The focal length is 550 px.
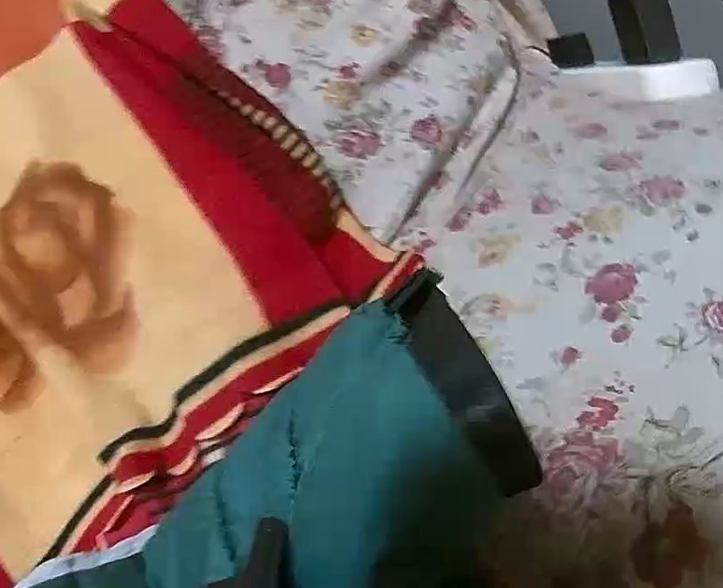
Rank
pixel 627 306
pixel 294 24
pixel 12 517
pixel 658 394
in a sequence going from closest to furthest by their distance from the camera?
pixel 658 394 < pixel 627 306 < pixel 12 517 < pixel 294 24

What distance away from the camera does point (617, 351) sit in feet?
0.596

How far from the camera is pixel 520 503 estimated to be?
0.159m

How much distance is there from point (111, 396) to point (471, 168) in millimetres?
274

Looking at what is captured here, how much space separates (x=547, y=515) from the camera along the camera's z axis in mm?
149

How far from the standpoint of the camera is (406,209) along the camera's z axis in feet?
1.224

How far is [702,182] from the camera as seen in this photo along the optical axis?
0.236 m

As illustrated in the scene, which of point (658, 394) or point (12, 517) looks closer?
point (658, 394)

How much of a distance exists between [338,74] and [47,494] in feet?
1.091

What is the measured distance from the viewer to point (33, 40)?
31.9 centimetres

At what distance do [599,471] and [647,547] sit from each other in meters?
0.031

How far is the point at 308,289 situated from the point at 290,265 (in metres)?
0.017

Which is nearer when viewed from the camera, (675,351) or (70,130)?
(675,351)

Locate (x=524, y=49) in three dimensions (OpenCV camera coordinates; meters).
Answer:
(0.152, -0.234, 0.471)

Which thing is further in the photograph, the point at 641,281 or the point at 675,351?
the point at 641,281

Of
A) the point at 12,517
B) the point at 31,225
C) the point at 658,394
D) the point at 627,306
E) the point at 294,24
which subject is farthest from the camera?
the point at 294,24

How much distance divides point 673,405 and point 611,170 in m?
0.182

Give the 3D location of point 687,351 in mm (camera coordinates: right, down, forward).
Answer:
(109, 15, 162)

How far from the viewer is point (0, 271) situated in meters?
0.293

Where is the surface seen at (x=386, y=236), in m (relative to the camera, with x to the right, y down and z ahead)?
(0.016, -0.038, 0.358)

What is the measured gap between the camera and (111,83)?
1.025 ft

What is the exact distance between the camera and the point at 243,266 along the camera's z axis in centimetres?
27.5

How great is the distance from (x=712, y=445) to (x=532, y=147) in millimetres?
277
